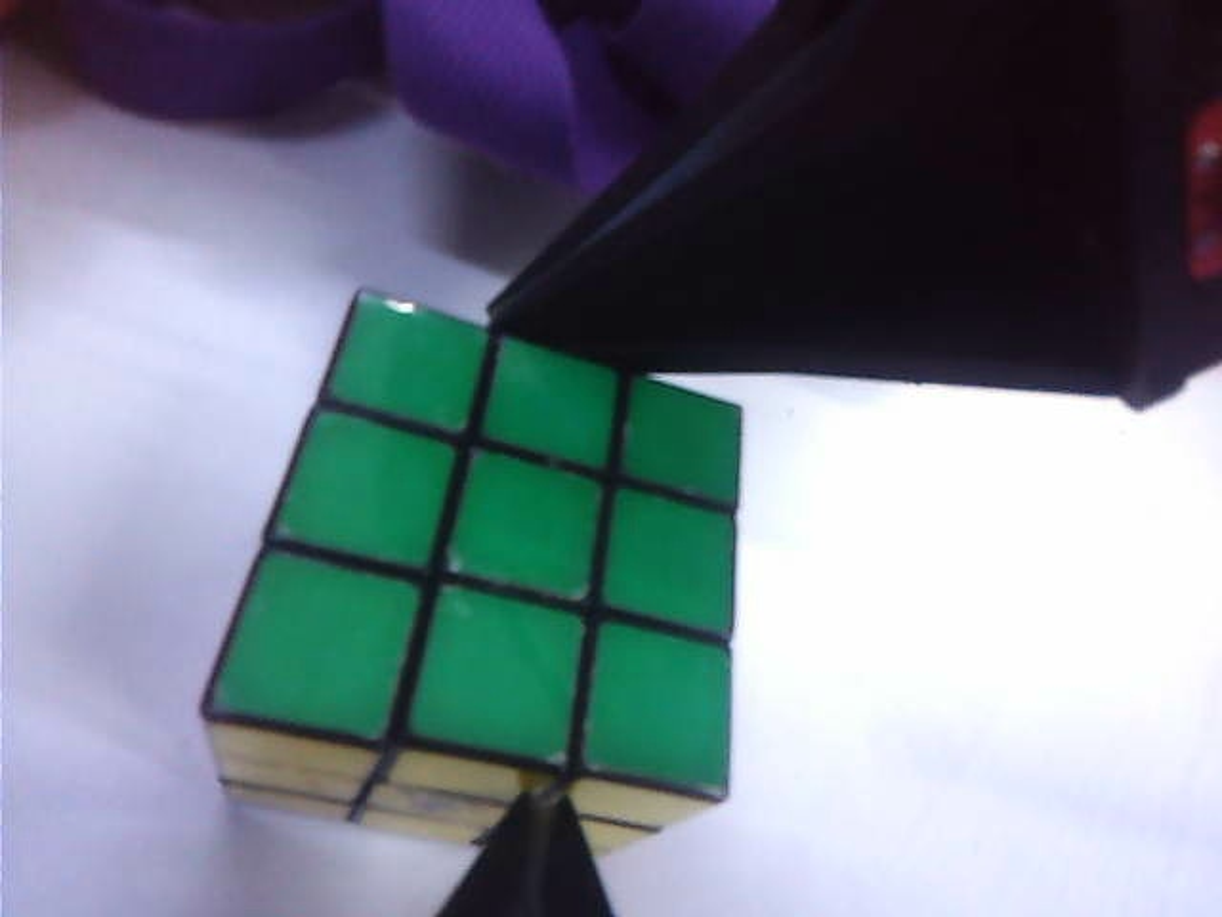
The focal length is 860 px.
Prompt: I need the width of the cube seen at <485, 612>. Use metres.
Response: About 0.054 m.

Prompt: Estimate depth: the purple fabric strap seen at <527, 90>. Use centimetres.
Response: 15.4 cm from the camera.

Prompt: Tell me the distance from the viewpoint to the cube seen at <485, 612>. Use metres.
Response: 0.095 m or so.

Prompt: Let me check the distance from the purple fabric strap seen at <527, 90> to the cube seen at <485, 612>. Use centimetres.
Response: The distance is about 10.1 cm.

